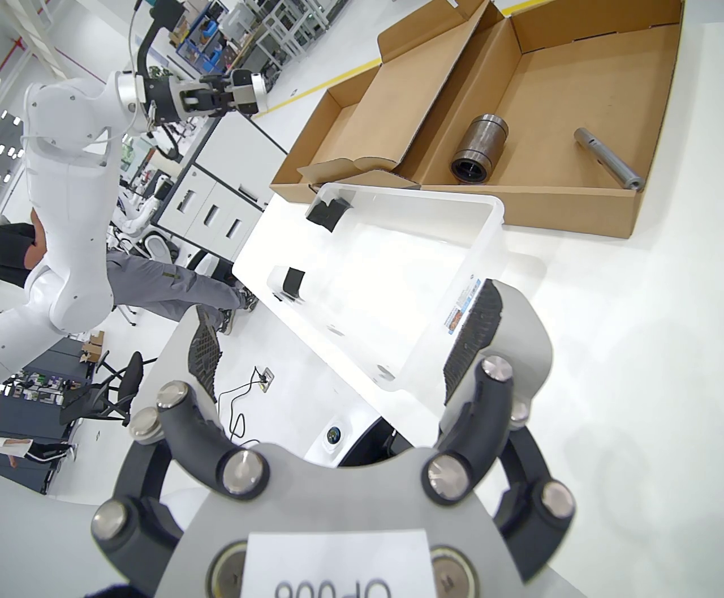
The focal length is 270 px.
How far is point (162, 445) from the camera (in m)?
0.07
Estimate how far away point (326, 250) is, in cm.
54.3
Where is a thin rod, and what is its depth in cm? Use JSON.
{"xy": [608, 157], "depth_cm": 23.6}
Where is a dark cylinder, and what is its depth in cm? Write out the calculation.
Location: (480, 148)
Edges: (461, 140), (499, 159)
Apparent span = √((499 − 461)² + (159 − 140)²) = 42 px
Real span ≈ 5.6 cm
Distance from the camera = focal length × real span ÷ apparent span = 270 × 5.6 ÷ 42 = 36.0 cm
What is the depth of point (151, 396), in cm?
7.7
